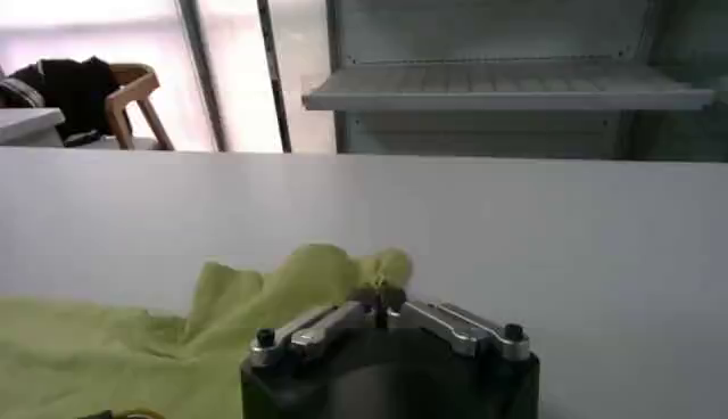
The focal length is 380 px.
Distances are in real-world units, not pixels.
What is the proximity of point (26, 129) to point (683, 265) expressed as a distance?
95.4cm

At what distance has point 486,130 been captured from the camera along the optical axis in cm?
123.1

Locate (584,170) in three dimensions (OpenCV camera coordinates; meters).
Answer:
(0.198, -0.043, 0.343)

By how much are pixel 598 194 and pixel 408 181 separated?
6.21 inches

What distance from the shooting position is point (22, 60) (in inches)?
73.91

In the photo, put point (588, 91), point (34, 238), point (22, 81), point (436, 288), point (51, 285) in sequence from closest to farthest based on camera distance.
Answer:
point (436, 288) → point (51, 285) → point (34, 238) → point (588, 91) → point (22, 81)

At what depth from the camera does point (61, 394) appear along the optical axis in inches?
7.19

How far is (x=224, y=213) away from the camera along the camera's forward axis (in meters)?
0.325

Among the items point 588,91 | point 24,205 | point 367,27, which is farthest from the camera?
point 367,27

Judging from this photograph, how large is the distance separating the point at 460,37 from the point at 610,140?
1.866 ft

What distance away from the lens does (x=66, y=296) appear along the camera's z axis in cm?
24.5

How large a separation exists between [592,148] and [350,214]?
1.164 metres

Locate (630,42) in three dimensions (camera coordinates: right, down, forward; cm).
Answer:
(74.4, -49.3, 105.7)

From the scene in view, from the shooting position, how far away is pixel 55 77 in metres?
1.469

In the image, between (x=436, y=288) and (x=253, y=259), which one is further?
(x=253, y=259)

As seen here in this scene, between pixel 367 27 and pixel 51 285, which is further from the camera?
pixel 367 27

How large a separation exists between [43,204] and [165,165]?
0.388 feet

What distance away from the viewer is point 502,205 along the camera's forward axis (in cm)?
30.1

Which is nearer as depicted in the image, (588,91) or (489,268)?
(489,268)

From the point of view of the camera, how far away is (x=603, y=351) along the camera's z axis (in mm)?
179

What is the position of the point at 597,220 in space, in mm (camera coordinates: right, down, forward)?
(167, 3, 273)

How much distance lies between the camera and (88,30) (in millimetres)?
1713

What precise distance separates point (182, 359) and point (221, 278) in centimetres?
5.7
